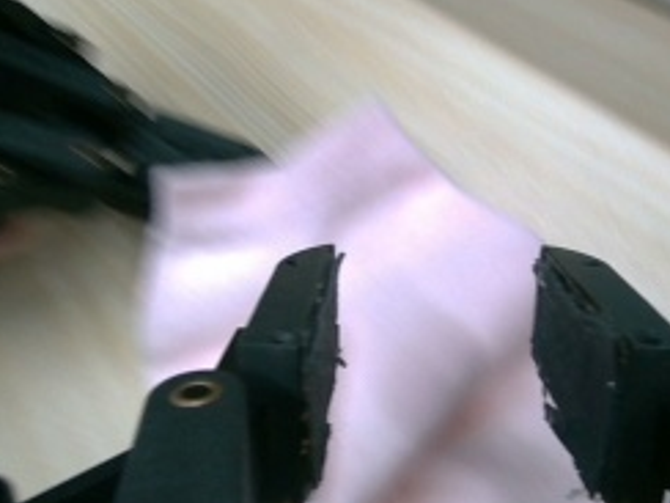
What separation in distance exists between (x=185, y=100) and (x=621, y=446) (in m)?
0.198

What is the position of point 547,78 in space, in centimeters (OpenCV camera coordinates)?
(6.8, -5.5, 18.4)

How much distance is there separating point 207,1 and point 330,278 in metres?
0.197

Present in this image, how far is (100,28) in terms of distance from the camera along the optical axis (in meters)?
0.260

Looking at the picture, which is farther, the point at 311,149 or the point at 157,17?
the point at 157,17

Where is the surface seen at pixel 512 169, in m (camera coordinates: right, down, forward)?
(0.053, -0.024, 0.173)

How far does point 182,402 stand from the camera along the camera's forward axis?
66 millimetres

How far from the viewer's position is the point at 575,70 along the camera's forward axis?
0.600ft

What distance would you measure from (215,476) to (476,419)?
0.338 ft

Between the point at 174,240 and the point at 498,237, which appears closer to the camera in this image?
the point at 498,237

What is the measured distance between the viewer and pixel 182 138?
0.605 ft

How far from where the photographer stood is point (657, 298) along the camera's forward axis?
5.69 inches

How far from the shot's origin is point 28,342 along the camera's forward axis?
194 mm

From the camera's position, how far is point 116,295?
19.3cm

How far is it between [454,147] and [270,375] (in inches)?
5.10

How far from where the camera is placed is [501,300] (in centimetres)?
15.6

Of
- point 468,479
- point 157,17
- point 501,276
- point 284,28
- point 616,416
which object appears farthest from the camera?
point 157,17

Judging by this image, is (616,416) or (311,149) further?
(311,149)

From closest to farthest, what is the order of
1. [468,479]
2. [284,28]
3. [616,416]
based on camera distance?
1. [616,416]
2. [468,479]
3. [284,28]

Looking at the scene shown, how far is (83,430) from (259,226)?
0.251ft

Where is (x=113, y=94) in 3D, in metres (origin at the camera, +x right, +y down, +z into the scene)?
(-0.062, -0.044, 0.175)

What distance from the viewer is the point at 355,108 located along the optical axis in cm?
20.1

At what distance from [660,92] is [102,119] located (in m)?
0.162
